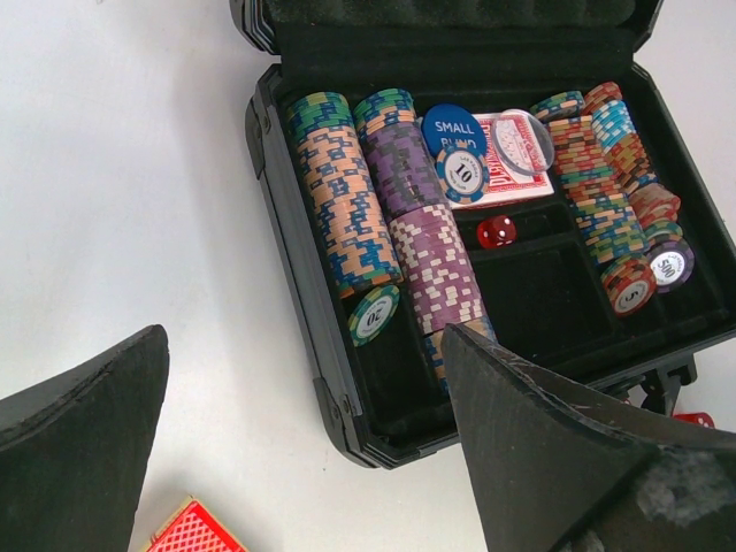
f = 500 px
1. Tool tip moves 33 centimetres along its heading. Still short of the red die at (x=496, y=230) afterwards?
No
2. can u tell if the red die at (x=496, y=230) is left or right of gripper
Going by the photo, right.
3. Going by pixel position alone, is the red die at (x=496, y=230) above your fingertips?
Yes.
